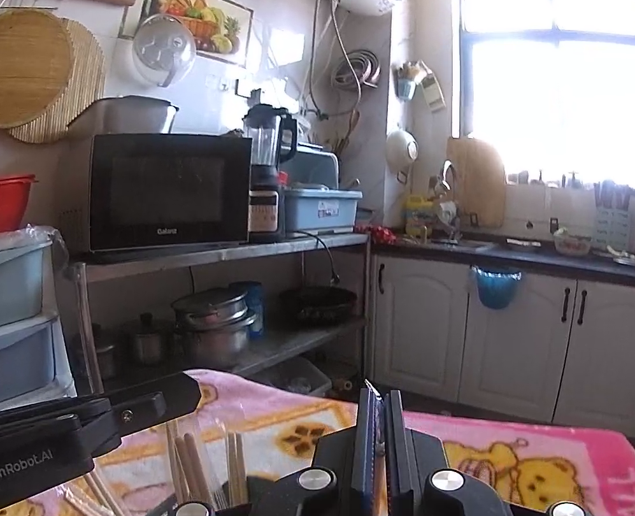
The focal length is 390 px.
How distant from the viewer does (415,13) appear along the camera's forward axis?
1980 millimetres

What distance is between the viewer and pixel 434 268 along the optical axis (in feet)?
4.899

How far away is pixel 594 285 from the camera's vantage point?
1111 mm

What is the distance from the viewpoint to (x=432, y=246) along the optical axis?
152.6cm

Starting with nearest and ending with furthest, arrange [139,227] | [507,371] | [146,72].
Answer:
[139,227] < [146,72] < [507,371]

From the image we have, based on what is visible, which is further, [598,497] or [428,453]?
[598,497]

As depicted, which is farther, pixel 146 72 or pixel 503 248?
pixel 503 248

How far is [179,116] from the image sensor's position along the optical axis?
1275 mm

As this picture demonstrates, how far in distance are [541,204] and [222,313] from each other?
156.7 cm

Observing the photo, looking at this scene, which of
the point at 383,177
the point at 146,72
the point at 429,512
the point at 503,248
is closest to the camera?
the point at 429,512

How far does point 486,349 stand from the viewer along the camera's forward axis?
1.377m

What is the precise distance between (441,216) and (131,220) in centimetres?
139.1

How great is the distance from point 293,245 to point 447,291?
0.640m

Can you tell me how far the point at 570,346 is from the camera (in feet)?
3.845

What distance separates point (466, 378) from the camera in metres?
1.444

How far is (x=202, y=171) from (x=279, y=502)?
0.893m

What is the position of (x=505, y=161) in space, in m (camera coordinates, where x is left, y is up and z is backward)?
(-0.967, 0.537, -1.855)

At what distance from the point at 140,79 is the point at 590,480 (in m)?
1.514

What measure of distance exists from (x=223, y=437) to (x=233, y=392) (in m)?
0.139

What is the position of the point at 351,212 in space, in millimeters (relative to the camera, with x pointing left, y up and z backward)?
(-139, 189, -1609)

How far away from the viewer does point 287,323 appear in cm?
149.6

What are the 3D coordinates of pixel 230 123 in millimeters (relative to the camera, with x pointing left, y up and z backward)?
(356, 534, -1470)
